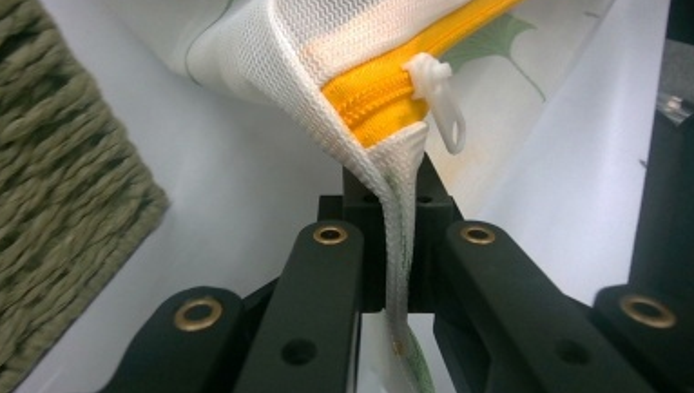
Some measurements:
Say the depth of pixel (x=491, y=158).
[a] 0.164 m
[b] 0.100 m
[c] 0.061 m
[a] 0.164 m
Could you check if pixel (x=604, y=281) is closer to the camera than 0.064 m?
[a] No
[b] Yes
[a] No
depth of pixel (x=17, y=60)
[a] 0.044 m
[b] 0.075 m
[b] 0.075 m
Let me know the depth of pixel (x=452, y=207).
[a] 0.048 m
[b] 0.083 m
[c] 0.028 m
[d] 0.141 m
[b] 0.083 m
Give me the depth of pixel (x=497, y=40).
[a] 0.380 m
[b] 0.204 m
[b] 0.204 m
